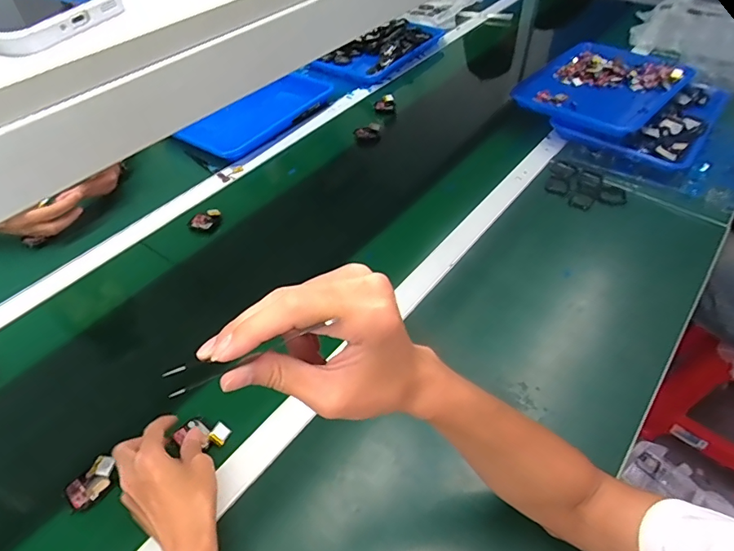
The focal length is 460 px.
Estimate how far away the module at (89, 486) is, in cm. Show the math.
Edges: (69, 504), (114, 460)
Physical size: about 6.6 cm
Apparent size = sqrt((114 - 69)^2 + (504 - 460)^2) = 63 px
Depth = focal length * physical size / apparent size = 460 * 6.6 / 63 = 48.2 cm
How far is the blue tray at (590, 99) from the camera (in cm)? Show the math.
Edges: (511, 96), (694, 72)
Physical size: about 38.2 cm
Apparent size = sqrt((694 - 511)^2 + (96 - 72)^2) = 185 px
Depth = focal length * physical size / apparent size = 460 * 38.2 / 185 = 95.0 cm
